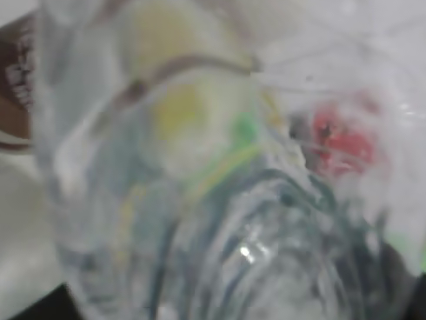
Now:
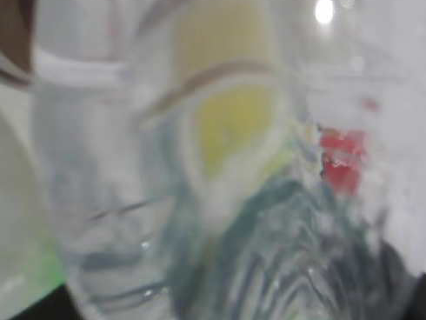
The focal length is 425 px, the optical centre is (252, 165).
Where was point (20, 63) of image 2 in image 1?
[13, 133]
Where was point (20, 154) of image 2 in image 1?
[46, 214]
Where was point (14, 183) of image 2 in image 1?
[48, 242]
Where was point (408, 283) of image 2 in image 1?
on the gripper
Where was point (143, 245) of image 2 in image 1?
moved
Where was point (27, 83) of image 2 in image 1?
[32, 148]
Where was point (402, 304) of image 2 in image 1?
on the gripper
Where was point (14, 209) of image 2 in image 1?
[55, 264]
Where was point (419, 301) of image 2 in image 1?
on the gripper
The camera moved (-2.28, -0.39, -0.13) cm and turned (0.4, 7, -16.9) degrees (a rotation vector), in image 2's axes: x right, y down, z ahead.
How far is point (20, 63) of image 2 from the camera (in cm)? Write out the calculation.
In image 1: (13, 133)
Lens distortion: small
With the camera's turn undone = (13, 133) rotated by (-0.4, -7, 16.9) degrees = (-38, 52)
Shift in x = -38 − 20 = -58 px
Pixels from centre = -38 − 252 = -290 px
Depth = (focal length × move right − pixels from centre × move ahead) ÷ shift = (425 × (-2.28) − (-290) × (-0.13)) ÷ (-58) = (-969 − 37.7) ÷ (-58) = -1006.7 ÷ (-58) = 17.4 cm
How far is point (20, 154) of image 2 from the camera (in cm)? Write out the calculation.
In image 1: (46, 214)
Lens distortion: small
With the camera's turn undone = (46, 214) rotated by (-0.4, -7, 16.9) degrees = (-28, 146)
Shift in x = -28 − 20 = -48 px
Pixels from centre = -28 − 252 = -280 px
Depth = (focal length × move right − pixels from centre × move ahead) ÷ shift = (425 × (-2.28) − (-280) × (-0.13)) ÷ (-48) = (-969 − 36.4) ÷ (-48) = -1005.4 ÷ (-48) = 20.9 cm
